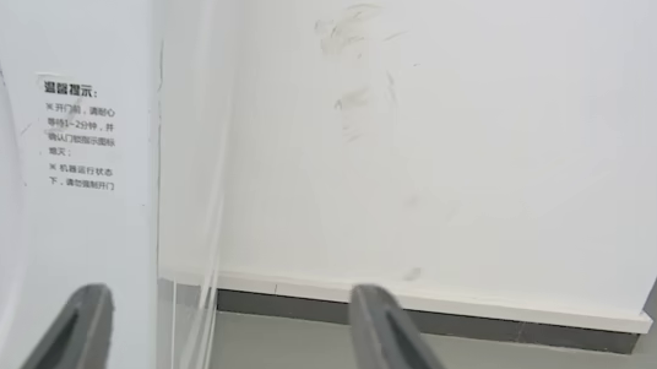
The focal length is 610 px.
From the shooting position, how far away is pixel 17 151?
0.26 metres

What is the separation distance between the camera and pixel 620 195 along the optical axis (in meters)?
0.95

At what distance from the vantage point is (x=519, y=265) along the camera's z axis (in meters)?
0.98

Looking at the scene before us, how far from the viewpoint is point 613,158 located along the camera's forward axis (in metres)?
0.93

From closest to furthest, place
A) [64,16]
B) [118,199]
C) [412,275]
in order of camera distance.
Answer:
[64,16]
[118,199]
[412,275]

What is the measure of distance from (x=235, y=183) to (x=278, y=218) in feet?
0.30

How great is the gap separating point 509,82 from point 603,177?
20.1cm

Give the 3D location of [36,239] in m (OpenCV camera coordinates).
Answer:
(-0.138, 0.025, 0.269)

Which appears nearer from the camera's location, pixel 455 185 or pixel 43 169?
pixel 43 169

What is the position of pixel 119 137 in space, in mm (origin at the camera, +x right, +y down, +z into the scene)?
(-90, -21, 255)

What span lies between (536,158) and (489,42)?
180 mm

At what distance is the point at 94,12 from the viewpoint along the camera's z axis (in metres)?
0.24

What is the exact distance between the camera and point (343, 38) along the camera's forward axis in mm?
856

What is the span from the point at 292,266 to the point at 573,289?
43.6 centimetres

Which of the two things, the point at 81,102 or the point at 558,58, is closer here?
the point at 81,102

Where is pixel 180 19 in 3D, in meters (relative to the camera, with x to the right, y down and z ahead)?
(-0.069, -0.077, 0.286)

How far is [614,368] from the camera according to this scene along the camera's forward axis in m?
1.01

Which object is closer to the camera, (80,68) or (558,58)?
(80,68)

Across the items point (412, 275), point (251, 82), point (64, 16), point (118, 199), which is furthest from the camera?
point (412, 275)

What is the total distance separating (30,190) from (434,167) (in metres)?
0.72

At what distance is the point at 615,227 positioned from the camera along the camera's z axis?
966mm

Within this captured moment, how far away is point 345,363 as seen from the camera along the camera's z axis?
0.92 meters

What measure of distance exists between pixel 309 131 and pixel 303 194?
9.7 centimetres
